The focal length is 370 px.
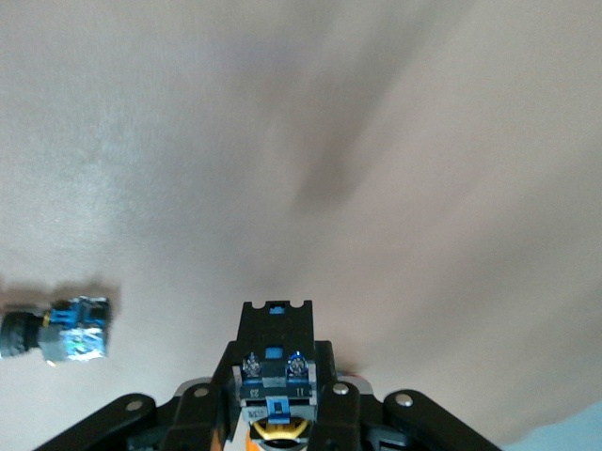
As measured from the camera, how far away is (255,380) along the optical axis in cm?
13.0

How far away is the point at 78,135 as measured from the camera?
0.605ft

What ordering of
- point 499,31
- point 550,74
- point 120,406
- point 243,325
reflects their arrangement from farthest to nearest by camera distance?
point 550,74
point 499,31
point 243,325
point 120,406

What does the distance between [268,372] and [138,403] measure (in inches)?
1.64

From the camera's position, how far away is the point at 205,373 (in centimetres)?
35.5

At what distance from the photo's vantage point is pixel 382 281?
1.032ft

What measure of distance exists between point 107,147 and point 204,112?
0.180 ft

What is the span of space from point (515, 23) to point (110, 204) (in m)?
0.25

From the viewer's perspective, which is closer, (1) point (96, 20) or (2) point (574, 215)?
(1) point (96, 20)

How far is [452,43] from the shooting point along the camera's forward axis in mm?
192

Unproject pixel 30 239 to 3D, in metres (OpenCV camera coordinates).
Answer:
(-0.165, 0.007, 0.218)

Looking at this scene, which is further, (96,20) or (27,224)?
(27,224)

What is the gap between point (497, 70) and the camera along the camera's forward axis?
0.679 ft

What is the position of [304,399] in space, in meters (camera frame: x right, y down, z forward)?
(0.000, 0.063, 0.132)

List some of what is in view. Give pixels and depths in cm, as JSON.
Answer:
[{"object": "button", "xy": [275, 371], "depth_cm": 12.6}]

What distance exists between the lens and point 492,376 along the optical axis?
20.37 inches

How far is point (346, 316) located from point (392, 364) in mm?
134

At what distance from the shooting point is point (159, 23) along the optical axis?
0.525 ft
